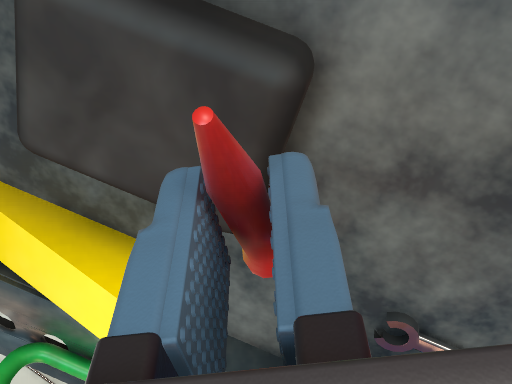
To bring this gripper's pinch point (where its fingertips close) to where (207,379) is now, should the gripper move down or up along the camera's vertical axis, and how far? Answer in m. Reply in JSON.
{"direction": "down", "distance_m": 0.021}

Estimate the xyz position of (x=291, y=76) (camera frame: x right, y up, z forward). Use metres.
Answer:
(0.013, 0.041, 0.165)

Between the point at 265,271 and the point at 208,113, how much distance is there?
9.3cm

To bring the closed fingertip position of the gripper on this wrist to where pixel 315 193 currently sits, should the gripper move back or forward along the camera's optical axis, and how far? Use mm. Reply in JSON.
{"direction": "back", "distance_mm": 26}

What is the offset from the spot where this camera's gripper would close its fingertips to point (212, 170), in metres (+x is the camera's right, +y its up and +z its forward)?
(-0.007, 0.010, -0.034)

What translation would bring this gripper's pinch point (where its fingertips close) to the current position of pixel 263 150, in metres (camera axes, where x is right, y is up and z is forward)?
(0.005, 0.022, 0.050)

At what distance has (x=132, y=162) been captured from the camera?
0.200 metres

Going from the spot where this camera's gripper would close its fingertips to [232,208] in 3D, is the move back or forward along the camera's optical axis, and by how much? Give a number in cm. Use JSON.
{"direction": "back", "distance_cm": 2.1}

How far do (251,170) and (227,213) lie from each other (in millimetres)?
16

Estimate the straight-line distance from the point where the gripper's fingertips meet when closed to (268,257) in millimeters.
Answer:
29

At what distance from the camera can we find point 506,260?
0.223m

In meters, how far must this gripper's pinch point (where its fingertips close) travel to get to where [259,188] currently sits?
0.022

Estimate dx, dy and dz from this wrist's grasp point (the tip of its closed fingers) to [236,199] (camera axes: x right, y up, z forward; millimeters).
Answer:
(-2, 4, -25)

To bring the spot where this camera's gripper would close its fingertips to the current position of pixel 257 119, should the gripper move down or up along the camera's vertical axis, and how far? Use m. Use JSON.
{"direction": "up", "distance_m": 0.033}

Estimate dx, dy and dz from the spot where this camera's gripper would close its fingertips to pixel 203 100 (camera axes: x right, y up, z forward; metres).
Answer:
(-0.017, 0.040, 0.044)

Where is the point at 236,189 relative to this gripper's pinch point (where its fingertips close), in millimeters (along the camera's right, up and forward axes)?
(-2, 6, -28)

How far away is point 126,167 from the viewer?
0.664 feet

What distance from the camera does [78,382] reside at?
33.1 centimetres

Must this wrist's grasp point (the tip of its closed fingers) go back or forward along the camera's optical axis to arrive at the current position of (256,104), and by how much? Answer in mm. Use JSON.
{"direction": "forward", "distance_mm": 39}
